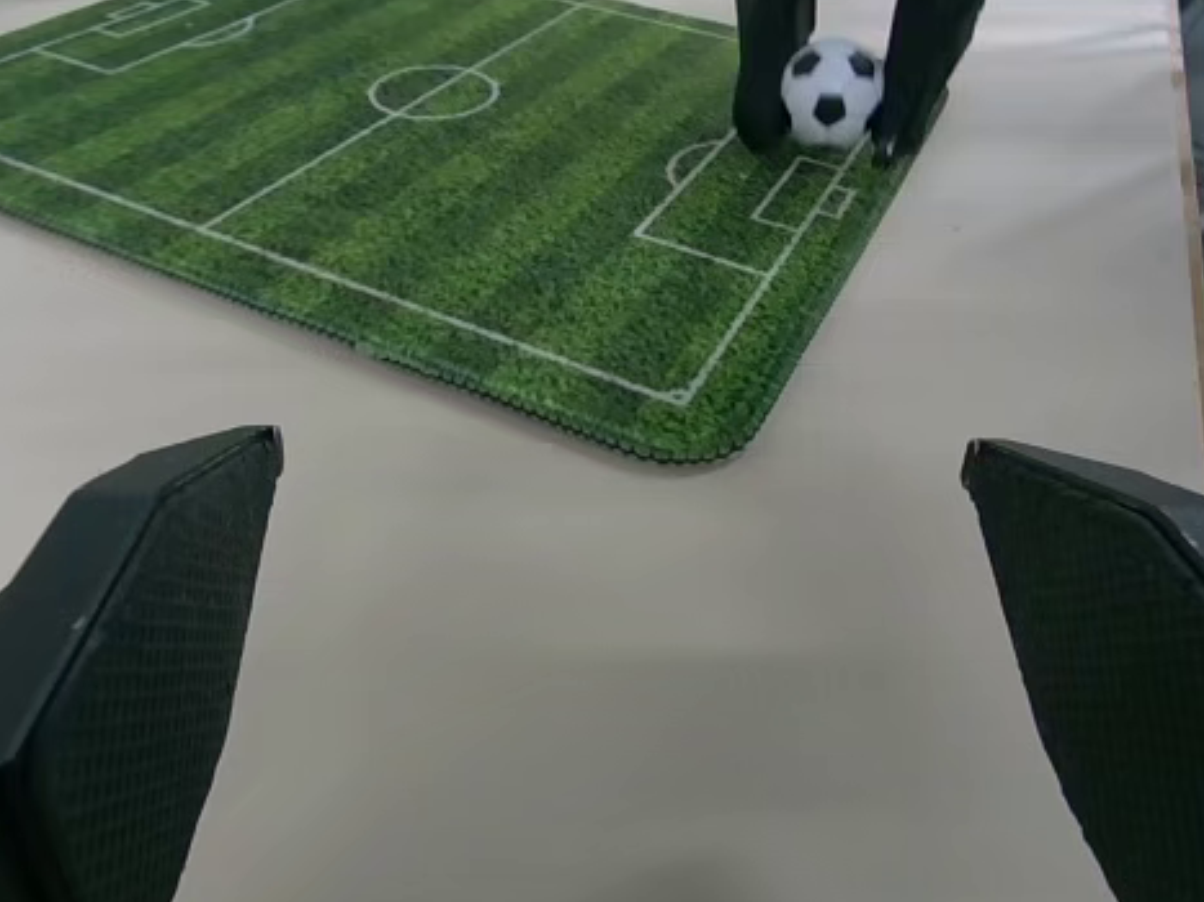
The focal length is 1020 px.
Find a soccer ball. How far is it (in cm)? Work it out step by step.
Pixel: (836, 81)
Endpoints: (832, 39), (832, 145)
Size in pixels = 145 - 39 = 106 px
True size ≈ 2.4 cm
Depth = focal length · true size / size in pixels = 1020 · 2.4 / 106 = 23.1 cm
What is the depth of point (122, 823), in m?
0.07
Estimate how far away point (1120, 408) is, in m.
0.18
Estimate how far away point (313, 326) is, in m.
0.18
